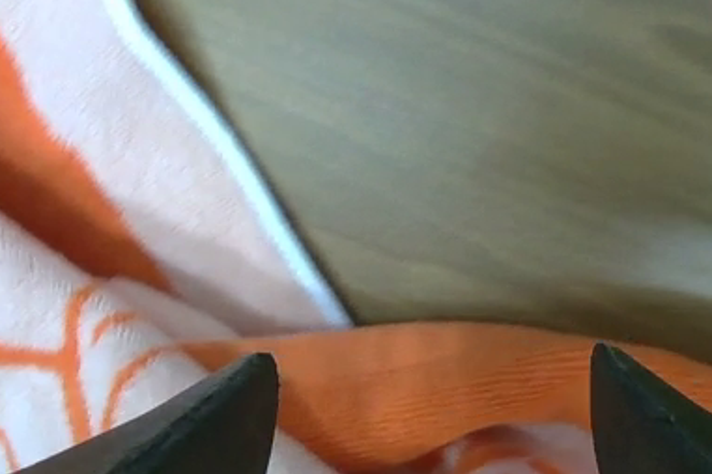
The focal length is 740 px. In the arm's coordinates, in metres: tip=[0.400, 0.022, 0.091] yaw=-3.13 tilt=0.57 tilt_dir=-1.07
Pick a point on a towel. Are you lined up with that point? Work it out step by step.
Towel: at (73, 241)
Where the gripper would land: (504, 260)
Error right in the image ~ -0.143 m
Error up in the image ~ -0.005 m, ignoring height (the point only appears above the landing spot because of the viewpoint)
Image right, in the arm's axes = (cos(yaw), sin(yaw)) = (cos(-3.13), sin(-3.13)) = (-1.000, -0.012)
Image up, in the arm's axes = (-sin(yaw), cos(yaw)) = (0.012, -1.000)
Move = error right * image right + error up * image up = -0.143 * (-1.000, -0.012) + (-0.005) * (0.012, -1.000) = (0.143, 0.007) m
Target = tip + move = (0.400, 0.022) + (0.143, 0.007) = (0.543, 0.029) m
Length of the move = sqrt(0.143**2 + 0.007**2) = 0.143 m
Lined up (within 0.02 m)? 0.143 >= 0.02, so no
